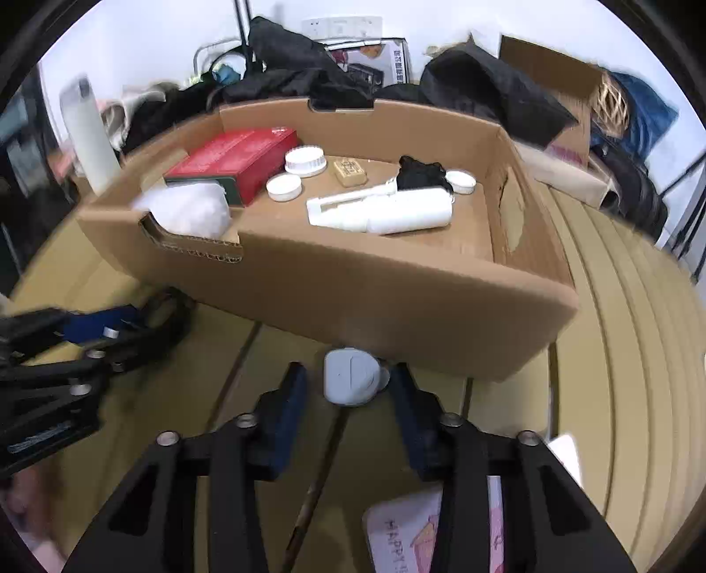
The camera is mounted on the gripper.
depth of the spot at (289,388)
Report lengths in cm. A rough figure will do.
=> Approximately 10 cm
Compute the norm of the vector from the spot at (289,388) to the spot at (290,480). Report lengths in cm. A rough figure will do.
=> Approximately 5 cm
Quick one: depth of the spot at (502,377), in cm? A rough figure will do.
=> Approximately 11 cm
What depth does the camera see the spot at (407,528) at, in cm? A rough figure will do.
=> Approximately 7 cm
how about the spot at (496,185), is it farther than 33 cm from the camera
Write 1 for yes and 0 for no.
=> 0
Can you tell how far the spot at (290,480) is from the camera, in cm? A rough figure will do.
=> Approximately 10 cm
